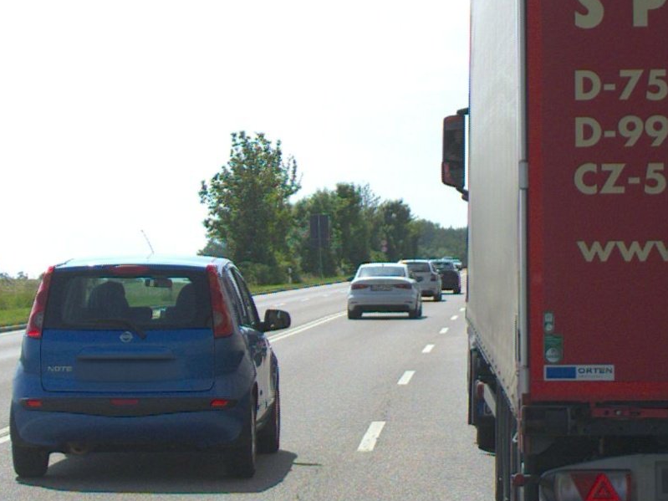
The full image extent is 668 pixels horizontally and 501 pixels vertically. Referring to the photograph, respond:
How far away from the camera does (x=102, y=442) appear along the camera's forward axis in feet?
59.5

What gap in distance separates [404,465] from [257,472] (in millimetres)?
2854

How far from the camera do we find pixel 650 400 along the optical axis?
36.0 feet

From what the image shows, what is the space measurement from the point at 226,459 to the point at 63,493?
1096 millimetres

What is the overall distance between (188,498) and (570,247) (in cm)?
777

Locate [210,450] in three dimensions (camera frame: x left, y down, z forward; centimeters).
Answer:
(78, 126, 1818)

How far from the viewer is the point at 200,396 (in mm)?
18231

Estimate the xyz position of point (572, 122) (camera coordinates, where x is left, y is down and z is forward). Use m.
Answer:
(-0.91, -0.48, 11.01)

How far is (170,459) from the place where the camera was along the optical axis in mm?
18848

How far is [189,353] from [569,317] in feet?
24.5

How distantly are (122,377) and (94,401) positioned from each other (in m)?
0.24

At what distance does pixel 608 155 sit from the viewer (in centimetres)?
1112

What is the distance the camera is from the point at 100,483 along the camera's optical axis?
19.3 meters

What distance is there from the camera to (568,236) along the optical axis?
36.0 ft

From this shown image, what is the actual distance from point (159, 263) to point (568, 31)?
8.18 meters

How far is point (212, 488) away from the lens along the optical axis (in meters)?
19.0

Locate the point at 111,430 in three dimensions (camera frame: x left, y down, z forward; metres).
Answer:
(1.41, 1.13, 18.14)

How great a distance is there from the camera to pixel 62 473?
20111 mm
